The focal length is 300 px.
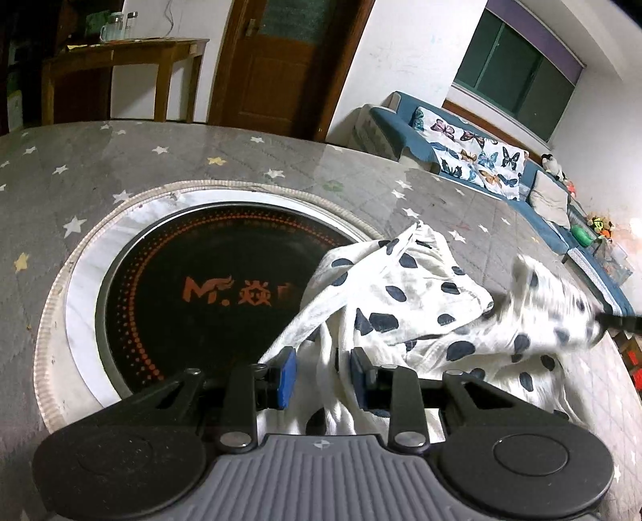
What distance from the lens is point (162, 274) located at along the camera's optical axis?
0.643 feet

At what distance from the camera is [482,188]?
1.823 metres

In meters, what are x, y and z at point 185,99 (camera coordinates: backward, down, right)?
(-1.605, -1.252, -0.940)

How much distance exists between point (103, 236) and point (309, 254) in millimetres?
182

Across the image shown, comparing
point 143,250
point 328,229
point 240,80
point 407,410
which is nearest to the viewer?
point 407,410

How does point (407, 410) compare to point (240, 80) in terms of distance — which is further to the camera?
point (240, 80)

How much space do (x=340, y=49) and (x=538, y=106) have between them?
8.131 ft

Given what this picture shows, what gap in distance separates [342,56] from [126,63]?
1.333 m

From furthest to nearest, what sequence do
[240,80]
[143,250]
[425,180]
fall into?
[240,80] > [425,180] > [143,250]

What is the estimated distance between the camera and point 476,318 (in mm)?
217

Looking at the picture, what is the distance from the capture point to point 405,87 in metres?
1.743

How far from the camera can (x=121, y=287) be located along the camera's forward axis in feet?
0.579

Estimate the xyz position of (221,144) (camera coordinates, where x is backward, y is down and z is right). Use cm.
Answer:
(-36.5, -19.0, -14.0)

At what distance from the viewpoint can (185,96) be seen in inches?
62.61

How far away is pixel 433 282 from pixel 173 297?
7.72 inches

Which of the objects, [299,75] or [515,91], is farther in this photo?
[515,91]

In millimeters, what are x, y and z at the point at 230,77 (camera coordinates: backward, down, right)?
(-1672, -1442, -648)

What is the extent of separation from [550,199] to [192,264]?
3073mm

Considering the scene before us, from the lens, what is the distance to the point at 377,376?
0.101 metres

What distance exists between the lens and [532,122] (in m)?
2.460

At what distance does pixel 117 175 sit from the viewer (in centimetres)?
25.7

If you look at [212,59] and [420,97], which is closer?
[212,59]

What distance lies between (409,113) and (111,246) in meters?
2.077
